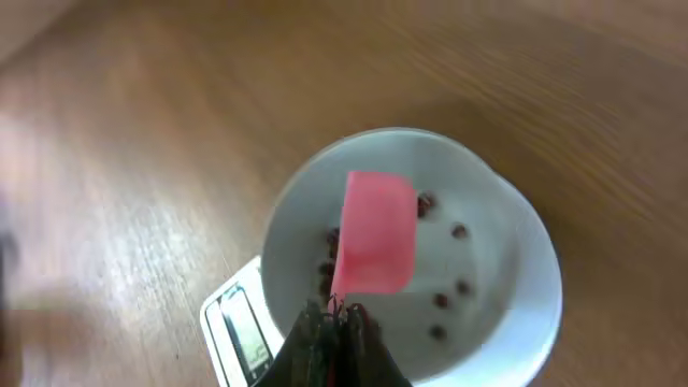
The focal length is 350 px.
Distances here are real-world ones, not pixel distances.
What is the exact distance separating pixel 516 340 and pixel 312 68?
0.976 feet

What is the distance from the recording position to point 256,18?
17.04 inches

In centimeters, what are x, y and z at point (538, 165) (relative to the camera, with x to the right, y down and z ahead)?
(13.3, -1.9, 23.5)

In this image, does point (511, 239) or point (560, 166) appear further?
point (560, 166)

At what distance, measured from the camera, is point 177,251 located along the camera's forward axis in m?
0.310

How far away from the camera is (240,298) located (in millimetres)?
245

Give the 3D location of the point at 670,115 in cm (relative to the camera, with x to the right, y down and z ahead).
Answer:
(21.0, -4.9, 22.1)

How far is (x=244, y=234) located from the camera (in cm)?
29.2

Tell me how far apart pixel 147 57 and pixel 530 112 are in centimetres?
48.6

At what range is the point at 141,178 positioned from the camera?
371 millimetres

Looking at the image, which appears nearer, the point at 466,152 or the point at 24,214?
the point at 466,152

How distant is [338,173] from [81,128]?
442 millimetres

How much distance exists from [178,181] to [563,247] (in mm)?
332

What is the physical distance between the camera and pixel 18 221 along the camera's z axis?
416 mm

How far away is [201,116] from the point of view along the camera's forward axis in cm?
38.3

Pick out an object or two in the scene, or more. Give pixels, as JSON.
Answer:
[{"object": "pink plastic scoop", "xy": [375, 232]}]

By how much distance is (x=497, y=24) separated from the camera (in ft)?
0.985

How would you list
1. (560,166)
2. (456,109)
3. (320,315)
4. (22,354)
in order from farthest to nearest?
(22,354) > (456,109) > (560,166) > (320,315)
